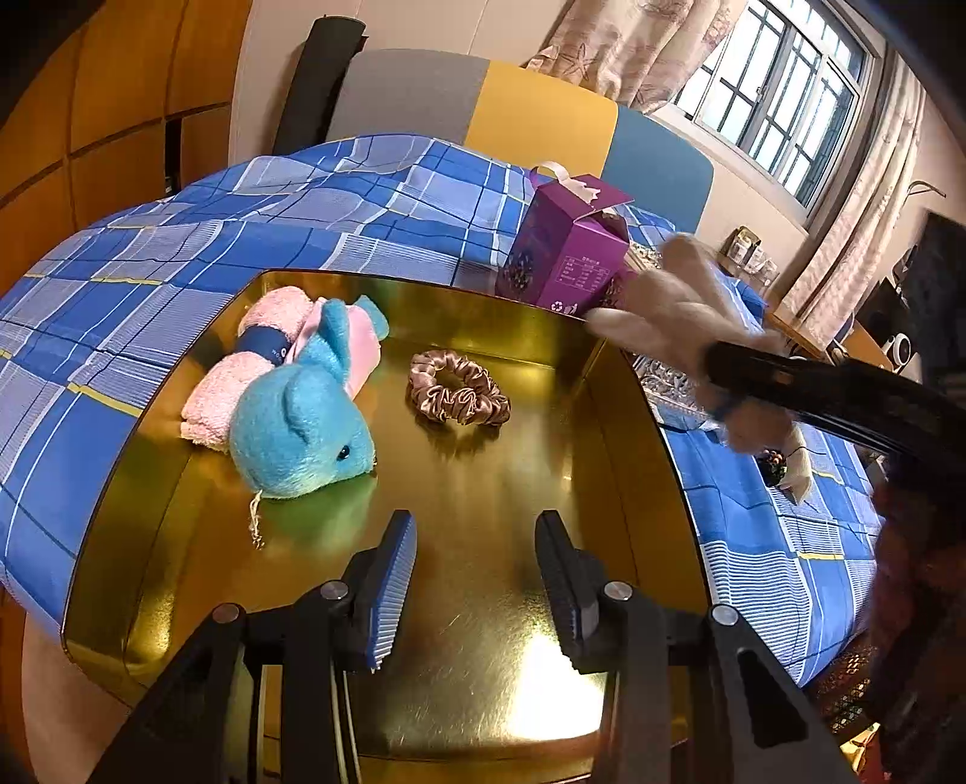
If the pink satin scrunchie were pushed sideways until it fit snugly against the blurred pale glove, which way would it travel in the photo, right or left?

Right.

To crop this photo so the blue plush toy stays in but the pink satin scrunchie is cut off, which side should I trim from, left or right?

Right.

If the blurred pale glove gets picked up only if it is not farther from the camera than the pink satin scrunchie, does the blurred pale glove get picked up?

Yes.

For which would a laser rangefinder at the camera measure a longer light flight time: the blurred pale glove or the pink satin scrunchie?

The pink satin scrunchie.

